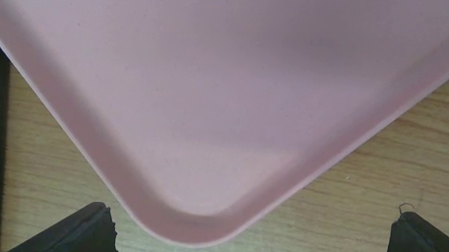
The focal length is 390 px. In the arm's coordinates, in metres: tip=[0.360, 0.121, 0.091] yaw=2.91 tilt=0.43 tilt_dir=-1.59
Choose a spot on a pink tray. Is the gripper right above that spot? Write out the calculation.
Pink tray: at (260, 36)
Going straight down, the gripper lands at: (272, 163)
Error right in the picture ≈ -0.006 m
Error up in the picture ≈ 0.056 m
Picture right, in the arm's axes = (cos(yaw), sin(yaw)) = (cos(2.91), sin(2.91)) = (-0.973, 0.230)
Picture up, in the arm's axes = (-sin(yaw), cos(yaw)) = (-0.230, -0.973)
Move = error right · picture right + error up · picture up = -0.006 · (-0.973, 0.230) + 0.056 · (-0.230, -0.973) = (-0.007, -0.056) m
Goal = tip + move = (0.360, 0.121) + (-0.007, -0.056) = (0.353, 0.065) m
Distance to move = √((-0.007)² + (-0.056)²) = 0.056 m
Lined up (within 0.02 m)? 0.056 ≥ 0.02, so no
